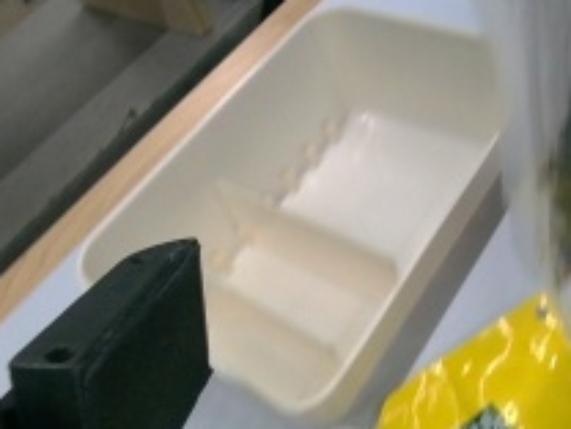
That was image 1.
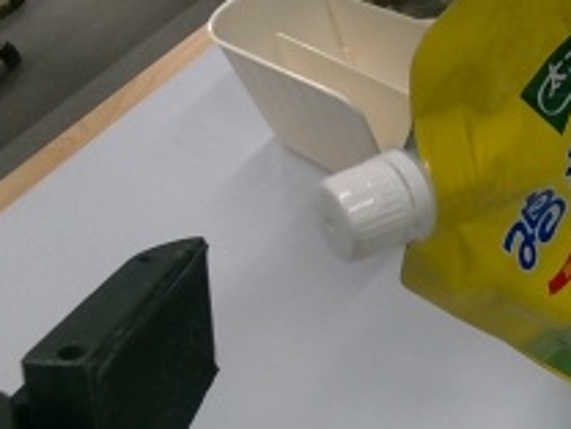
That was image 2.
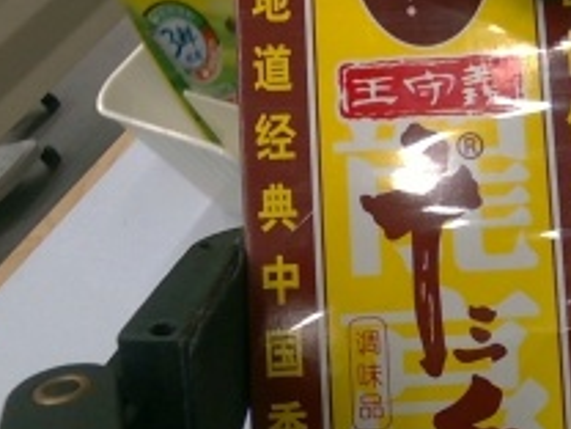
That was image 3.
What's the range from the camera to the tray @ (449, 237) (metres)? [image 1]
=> 0.329m
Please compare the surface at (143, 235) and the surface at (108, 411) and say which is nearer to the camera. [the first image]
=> the surface at (108, 411)
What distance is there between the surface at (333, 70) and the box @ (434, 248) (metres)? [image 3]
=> 0.029m
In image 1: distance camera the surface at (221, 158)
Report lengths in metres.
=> 0.366m
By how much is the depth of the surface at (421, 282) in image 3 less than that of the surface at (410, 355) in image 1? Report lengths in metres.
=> 0.242m
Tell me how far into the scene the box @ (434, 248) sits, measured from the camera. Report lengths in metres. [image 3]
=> 0.079m
